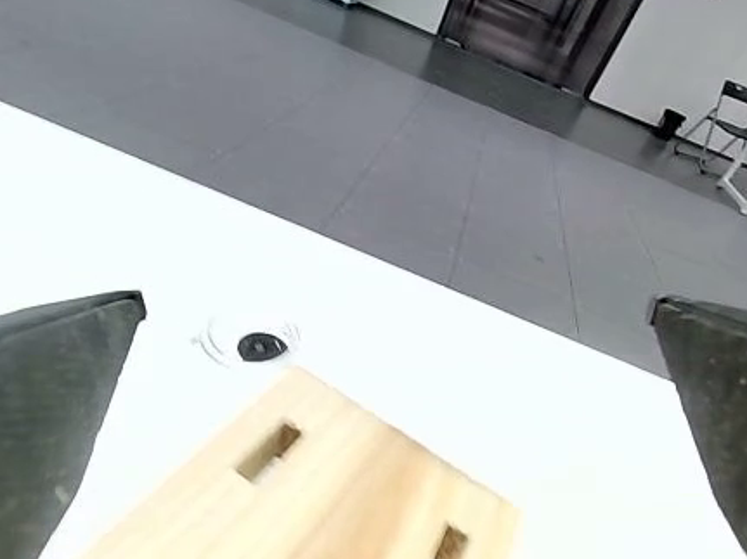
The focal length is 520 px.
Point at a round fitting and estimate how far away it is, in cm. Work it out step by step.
Pixel: (259, 345)
Edges: (194, 342), (298, 342)
Span in the image = 298 − 194 = 104 px
Real span ≈ 6.8 cm
Distance from the camera = focal length × real span ÷ span in the image = 520 × 6.8 ÷ 104 = 34.0 cm
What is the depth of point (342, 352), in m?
0.380
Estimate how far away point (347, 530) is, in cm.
21.0
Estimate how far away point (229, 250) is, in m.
0.420
